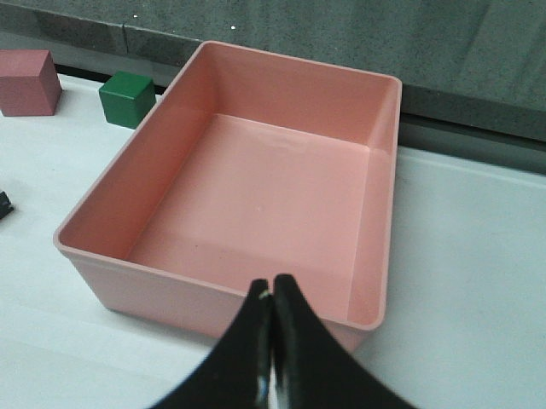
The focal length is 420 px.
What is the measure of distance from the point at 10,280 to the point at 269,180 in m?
0.269

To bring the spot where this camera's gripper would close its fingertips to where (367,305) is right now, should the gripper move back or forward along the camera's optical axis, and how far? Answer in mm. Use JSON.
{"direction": "forward", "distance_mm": 203}

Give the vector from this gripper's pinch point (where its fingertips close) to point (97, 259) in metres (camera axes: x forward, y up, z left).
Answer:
(0.174, -0.012, 0.125)

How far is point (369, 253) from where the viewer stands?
0.369 m

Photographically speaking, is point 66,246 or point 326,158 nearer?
point 66,246

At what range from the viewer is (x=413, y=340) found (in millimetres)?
368

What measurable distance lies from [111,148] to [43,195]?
3.68 inches

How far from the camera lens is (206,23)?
53.9 centimetres

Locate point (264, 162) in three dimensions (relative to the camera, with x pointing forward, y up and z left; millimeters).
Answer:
(504, 40, 14)

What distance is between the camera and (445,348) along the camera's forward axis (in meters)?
0.365

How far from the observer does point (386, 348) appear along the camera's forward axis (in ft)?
1.184

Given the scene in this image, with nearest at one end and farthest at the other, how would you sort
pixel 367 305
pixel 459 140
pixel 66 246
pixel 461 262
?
pixel 66 246 → pixel 367 305 → pixel 461 262 → pixel 459 140

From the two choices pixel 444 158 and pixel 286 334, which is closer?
pixel 286 334

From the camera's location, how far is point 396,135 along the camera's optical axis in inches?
16.49

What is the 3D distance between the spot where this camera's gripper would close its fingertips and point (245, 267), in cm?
28.8

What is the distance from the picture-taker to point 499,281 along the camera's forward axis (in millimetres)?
417

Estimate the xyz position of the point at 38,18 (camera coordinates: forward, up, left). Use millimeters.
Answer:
(542, 229, 306)

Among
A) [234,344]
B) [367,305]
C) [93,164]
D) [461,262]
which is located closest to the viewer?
[234,344]

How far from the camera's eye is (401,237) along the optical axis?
0.445m

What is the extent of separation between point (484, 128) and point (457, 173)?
0.062 meters

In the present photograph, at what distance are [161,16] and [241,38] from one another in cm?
11.1

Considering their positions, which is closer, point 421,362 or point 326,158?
point 421,362

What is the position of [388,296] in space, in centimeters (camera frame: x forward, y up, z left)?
(39.5, -9.6, -10.6)

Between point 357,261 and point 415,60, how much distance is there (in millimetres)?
270

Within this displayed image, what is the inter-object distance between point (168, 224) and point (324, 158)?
20.8 centimetres

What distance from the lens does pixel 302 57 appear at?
1.654ft

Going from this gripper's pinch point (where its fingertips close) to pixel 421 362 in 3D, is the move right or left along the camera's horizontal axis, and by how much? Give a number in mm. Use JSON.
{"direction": "right", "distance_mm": 122}
